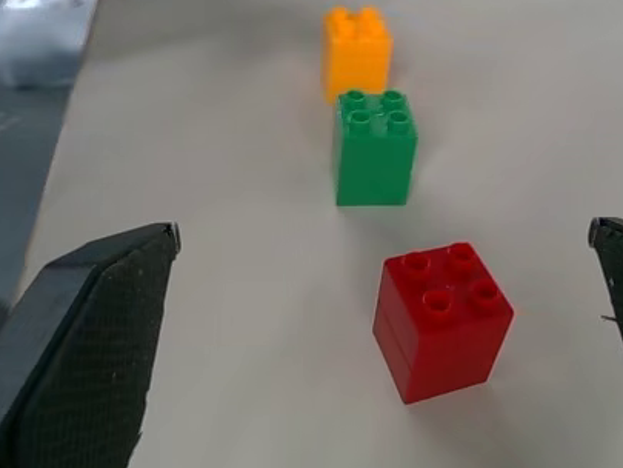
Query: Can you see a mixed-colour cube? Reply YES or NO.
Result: NO
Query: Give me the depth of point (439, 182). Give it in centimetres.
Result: 28.4 centimetres
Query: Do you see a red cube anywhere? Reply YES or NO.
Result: YES
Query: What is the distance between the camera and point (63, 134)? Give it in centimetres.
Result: 30.0 centimetres
